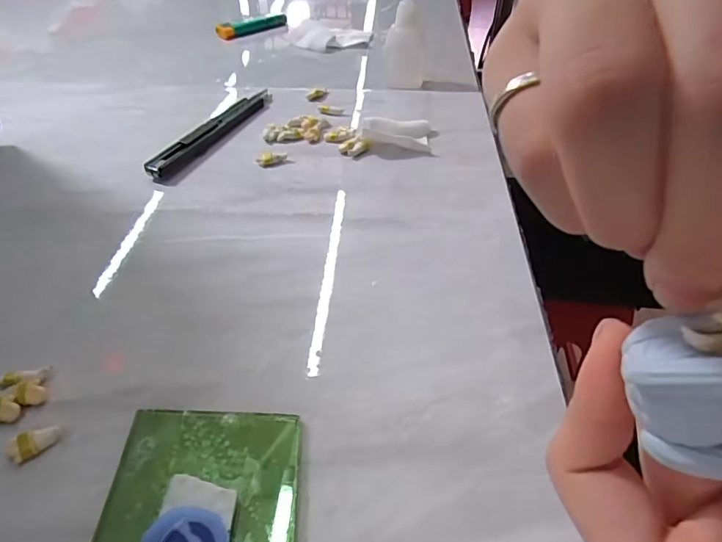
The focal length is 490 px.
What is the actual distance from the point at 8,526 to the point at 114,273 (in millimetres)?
122

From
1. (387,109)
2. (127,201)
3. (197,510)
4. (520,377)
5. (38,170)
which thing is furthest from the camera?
(387,109)

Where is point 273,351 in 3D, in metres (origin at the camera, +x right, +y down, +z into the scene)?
(-0.039, 0.036, 0.217)

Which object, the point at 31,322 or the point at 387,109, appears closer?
the point at 31,322

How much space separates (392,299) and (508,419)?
7.9 centimetres

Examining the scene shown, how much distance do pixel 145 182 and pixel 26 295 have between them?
9.9cm

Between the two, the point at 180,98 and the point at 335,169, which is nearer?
the point at 335,169

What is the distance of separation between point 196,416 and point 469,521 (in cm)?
10.8

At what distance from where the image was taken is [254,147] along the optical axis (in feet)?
1.129

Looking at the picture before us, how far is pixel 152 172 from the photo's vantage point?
0.311 meters

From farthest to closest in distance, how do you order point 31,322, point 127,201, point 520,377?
point 127,201 > point 31,322 > point 520,377

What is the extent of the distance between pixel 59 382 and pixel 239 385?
76 millimetres

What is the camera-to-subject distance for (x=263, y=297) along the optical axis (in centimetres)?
24.0

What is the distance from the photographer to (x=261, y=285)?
0.805 feet

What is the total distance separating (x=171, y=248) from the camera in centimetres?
26.7

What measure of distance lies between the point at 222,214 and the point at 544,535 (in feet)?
0.743

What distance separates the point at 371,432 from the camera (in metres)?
0.190

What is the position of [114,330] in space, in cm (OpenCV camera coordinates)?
(-11.5, 2.8, 22.6)

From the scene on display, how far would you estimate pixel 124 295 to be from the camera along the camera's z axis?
242 millimetres

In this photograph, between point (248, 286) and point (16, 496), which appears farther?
point (248, 286)

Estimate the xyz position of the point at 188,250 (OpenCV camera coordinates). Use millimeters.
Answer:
(-94, -11, 265)

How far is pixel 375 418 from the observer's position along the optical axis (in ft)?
0.638

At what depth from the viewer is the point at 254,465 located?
0.574ft
